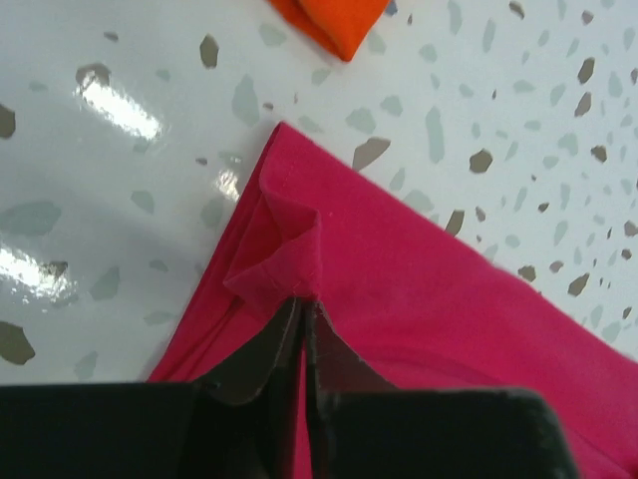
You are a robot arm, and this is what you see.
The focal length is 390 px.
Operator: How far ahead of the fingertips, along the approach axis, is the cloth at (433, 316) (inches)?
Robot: 1.7 in.
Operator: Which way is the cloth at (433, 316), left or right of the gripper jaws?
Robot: Right.
